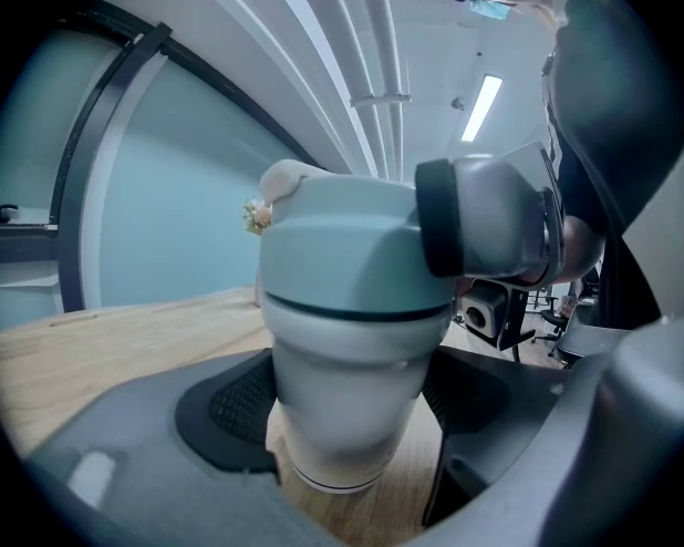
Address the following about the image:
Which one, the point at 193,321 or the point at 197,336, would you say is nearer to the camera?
the point at 197,336

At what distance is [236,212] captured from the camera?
858 millimetres

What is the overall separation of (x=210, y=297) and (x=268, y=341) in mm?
328

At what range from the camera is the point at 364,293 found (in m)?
0.040

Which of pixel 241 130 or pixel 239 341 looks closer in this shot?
pixel 239 341

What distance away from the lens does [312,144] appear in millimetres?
1157

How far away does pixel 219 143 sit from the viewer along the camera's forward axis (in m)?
0.639

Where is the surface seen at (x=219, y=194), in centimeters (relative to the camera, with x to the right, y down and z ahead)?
(-65.8, -42.4, 73.4)

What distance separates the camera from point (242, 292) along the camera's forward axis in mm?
518

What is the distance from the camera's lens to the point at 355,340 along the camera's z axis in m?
0.042

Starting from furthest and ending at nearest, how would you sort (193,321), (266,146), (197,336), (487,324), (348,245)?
(266,146)
(193,321)
(197,336)
(487,324)
(348,245)

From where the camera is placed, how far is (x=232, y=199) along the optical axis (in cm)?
81.9

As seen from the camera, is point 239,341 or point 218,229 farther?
point 218,229

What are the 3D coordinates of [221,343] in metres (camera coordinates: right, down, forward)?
(-0.188, 0.110, 0.218)

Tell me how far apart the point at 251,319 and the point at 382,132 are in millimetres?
1862

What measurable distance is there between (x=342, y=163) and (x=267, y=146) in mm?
737

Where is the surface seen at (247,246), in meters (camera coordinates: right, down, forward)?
(-0.603, -0.172, 0.979)

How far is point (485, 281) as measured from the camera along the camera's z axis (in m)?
0.114

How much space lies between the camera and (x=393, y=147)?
54.50 inches

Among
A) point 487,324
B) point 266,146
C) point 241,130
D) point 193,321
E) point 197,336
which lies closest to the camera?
point 487,324

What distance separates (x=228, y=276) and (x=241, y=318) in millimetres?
715

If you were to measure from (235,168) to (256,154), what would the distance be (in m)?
0.208

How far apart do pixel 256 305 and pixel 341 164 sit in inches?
61.36
